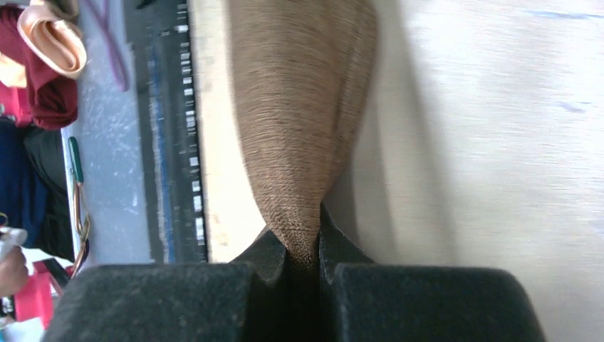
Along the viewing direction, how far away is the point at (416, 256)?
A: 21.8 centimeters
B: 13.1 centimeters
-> B
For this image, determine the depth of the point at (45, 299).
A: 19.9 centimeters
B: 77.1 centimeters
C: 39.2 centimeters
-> B
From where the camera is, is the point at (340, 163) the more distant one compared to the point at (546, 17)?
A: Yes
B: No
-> A
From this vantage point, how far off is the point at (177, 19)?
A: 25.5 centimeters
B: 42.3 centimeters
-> A
